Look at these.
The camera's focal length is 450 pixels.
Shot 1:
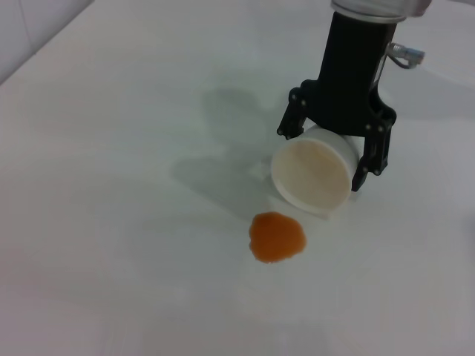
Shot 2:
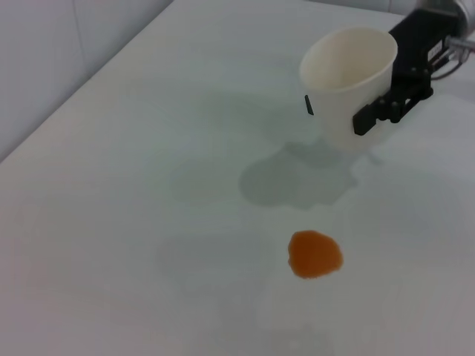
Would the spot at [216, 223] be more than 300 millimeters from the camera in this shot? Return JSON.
{"result": true}
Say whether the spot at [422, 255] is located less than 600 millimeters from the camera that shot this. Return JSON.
{"result": true}
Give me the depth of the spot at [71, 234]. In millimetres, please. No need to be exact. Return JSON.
{"result_mm": 407}
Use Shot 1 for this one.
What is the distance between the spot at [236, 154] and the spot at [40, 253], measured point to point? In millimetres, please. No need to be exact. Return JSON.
{"result_mm": 201}
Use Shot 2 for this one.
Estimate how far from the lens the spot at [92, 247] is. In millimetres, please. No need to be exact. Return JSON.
{"result_mm": 397}
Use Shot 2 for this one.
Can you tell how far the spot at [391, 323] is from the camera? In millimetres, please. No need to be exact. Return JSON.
{"result_mm": 358}
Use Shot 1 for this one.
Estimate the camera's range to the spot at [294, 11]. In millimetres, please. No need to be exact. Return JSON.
{"result_mm": 698}
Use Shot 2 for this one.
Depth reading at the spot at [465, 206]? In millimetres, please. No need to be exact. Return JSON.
{"result_mm": 460}
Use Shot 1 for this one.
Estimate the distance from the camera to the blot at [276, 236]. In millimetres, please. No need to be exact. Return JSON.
{"result_mm": 385}
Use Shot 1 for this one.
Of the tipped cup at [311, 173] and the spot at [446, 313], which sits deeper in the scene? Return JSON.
{"result": "tipped cup at [311, 173]"}
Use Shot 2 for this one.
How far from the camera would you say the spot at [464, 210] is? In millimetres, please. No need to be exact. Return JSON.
{"result_mm": 456}
